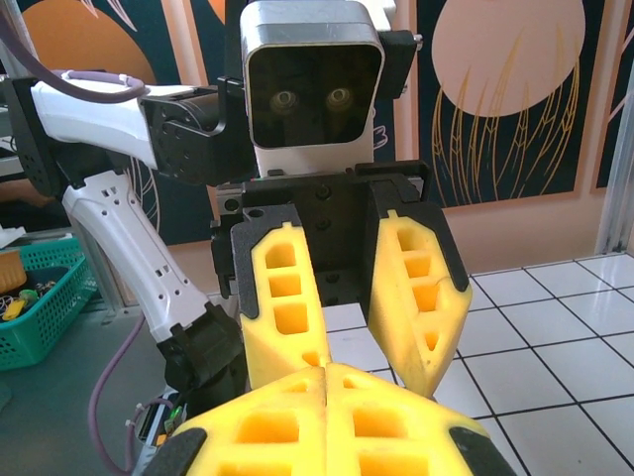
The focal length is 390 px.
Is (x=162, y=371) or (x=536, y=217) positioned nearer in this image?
(x=162, y=371)

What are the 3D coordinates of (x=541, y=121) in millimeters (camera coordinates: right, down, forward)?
(408, -219, 704)

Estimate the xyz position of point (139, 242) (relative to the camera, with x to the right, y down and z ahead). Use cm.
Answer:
(-19.7, 0.0, 43.3)

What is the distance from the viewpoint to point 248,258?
0.133m

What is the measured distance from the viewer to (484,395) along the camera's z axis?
0.488m

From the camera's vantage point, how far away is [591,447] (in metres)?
0.411

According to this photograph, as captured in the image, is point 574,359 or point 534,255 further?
point 534,255

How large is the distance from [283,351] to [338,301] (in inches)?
3.19

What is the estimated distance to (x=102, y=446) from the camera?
0.377m

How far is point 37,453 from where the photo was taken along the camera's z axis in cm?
49.1

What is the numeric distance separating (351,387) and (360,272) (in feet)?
0.353

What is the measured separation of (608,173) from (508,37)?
341 millimetres

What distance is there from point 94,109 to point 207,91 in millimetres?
111

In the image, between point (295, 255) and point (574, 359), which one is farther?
point (574, 359)

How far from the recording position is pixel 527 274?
0.716 meters

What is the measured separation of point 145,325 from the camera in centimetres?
72.0

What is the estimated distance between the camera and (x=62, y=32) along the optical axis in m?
0.596
